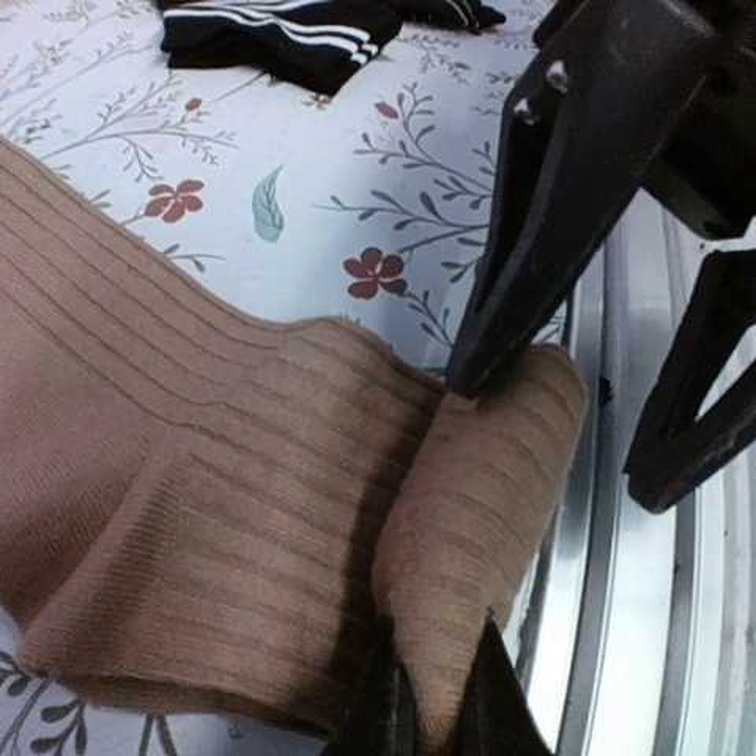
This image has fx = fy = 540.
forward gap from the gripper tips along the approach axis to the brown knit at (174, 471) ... 1.5 cm
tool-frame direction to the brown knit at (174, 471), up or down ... Up
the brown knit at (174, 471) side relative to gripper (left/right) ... Left
